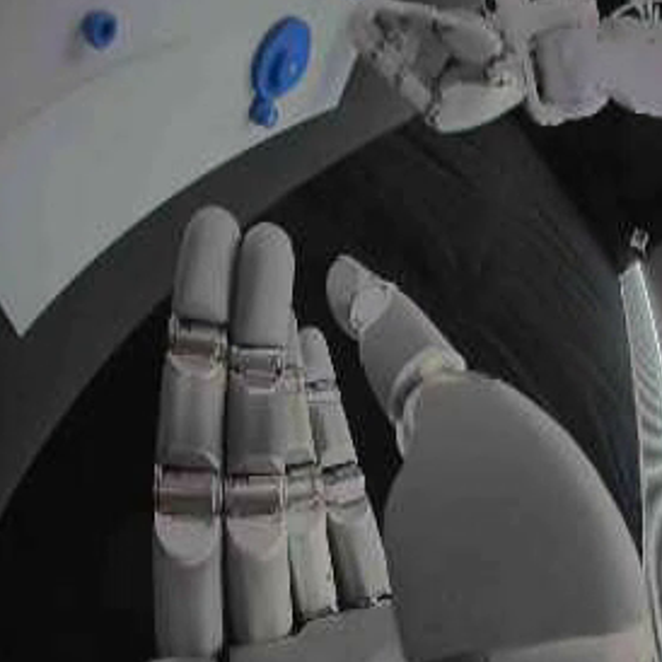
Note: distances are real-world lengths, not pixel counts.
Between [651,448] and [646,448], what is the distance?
0.198ft

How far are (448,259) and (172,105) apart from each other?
111.1 centimetres

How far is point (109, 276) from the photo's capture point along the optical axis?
24.0 centimetres

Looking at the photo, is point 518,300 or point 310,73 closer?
point 310,73

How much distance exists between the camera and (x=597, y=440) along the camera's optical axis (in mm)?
1166

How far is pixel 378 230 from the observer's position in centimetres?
106.7

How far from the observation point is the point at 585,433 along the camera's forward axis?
1.143 m

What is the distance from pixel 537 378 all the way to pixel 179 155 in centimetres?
133.2

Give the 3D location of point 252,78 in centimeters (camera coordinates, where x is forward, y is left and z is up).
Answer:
(24.7, 7.0, 16.9)

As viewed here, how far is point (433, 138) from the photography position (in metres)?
1.519

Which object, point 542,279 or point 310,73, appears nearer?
point 310,73

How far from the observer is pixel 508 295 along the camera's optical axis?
1258 mm

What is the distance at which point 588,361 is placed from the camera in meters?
1.399

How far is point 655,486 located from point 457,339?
5.087 feet

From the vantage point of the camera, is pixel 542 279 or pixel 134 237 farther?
pixel 542 279

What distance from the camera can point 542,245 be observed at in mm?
1635

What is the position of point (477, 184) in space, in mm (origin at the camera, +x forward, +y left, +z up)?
(1530, -720, 634)
